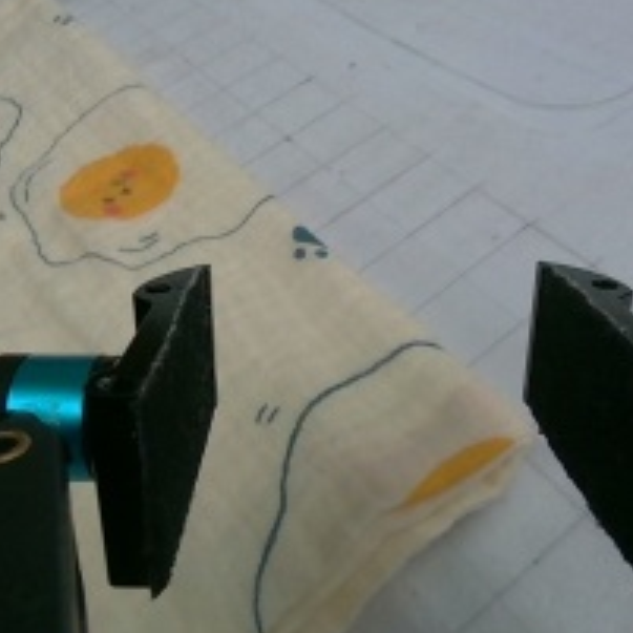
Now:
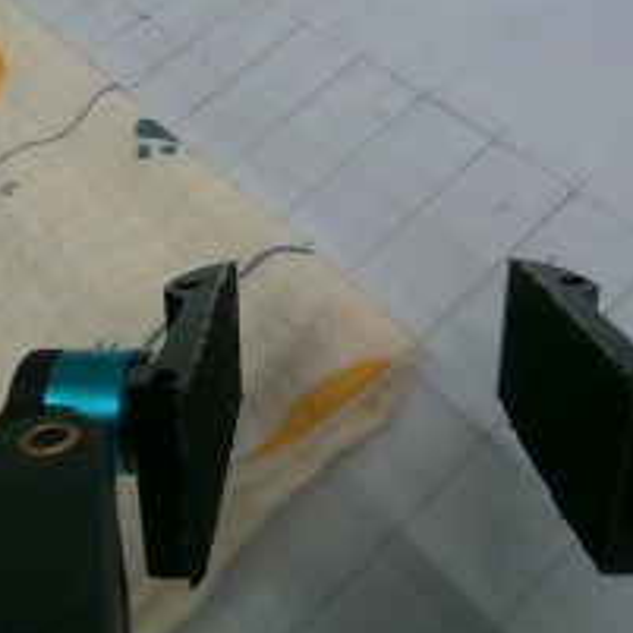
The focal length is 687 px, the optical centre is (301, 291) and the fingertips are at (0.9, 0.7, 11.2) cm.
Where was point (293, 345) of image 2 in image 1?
[431, 422]
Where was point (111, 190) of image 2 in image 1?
[272, 282]
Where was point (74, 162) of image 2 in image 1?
[239, 256]
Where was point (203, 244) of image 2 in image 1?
[351, 334]
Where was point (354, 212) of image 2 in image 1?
[471, 317]
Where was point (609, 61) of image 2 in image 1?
out of view
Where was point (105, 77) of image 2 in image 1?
[263, 188]
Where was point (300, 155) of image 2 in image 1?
[424, 265]
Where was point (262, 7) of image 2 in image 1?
[390, 139]
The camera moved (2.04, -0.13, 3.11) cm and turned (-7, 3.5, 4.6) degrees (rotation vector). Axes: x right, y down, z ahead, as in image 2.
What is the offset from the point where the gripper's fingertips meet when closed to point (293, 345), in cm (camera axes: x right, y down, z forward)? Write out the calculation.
Match in image 1: (431, 422)
Lens distortion: small
Corrected for the turn = (431, 422) rotated by (7, -3.5, -4.6) degrees = (393, 327)
Shift in x = 393 − 293 = 100 px
Pixels from centre = 393 − 301 = 92 px
Depth = (focal length × move right − pixels from centre × move ahead) / shift = (687 × 2.04 − 92 × 3.11) / 100 = (1401.48 − 286.12) / 100 = 1115.36 / 100 = 11.2 cm
Right of the camera = (x − centre x) × depth / focal length = (293 − 301) × 11.2 / 687 = -0.1 cm
Down from the camera = (y − centre y) × depth / focal length = (345 − 291) × 11.2 / 687 = 0.9 cm
Offset = (right, down, depth) − fingertips = (-0.1, 0.9, 11.2) − (0.9, 0.7, 11.2) = (-1.0, 0.2, 0.0) cm
Would closing now pinch that exact spot? yes
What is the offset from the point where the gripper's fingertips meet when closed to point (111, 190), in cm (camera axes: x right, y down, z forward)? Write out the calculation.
Match in image 1: (272, 282)
Lens distortion: small
Corrected for the turn = (272, 282) rotated by (7, -3.5, -4.6) degrees = (225, 201)
Shift in x = 225 − 111 = 114 px
Pixels from centre = 225 − 301 = -76 px
Depth = (focal length × move right − pixels from centre × move ahead) / shift = (687 × 2.04 − (-76) × 3.11) / 114 = (1401.48 − (-236.36)) / 114 = 1637.84 / 114 = 14.4 cm
Right of the camera = (x − centre x) × depth / focal length = (111 − 301) × 14.4 / 687 = -4.0 cm
Down from the camera = (y − centre y) × depth / focal length = (190 − 291) × 14.4 / 687 = -2.1 cm
Offset = (right, down, depth) − fingertips = (-4.0, -2.1, 14.4) − (0.9, 0.7, 11.2) = (-4.9, -2.8, 3.2) cm
Would closing now pinch that exact spot? no
